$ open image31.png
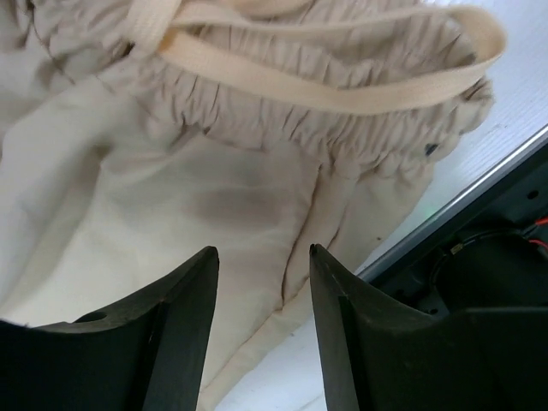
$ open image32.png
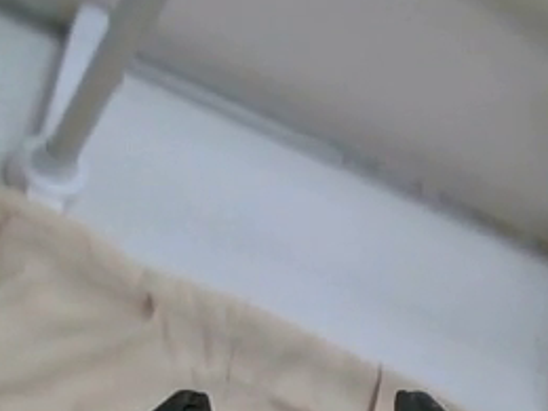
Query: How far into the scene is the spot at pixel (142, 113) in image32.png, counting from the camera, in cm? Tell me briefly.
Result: Roughly 77.6 cm.
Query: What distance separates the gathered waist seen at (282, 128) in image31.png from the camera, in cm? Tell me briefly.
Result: Roughly 18.0 cm from the viewpoint.
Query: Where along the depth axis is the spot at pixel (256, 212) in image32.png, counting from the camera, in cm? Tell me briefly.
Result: Roughly 77.5 cm.
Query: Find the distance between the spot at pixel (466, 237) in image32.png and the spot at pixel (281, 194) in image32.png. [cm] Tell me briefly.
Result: Approximately 23.3 cm.
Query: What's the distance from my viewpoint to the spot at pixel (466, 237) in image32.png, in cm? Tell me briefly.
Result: Estimated at 90.4 cm.
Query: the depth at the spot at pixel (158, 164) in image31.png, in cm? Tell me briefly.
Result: It's roughly 19.1 cm from the lens.
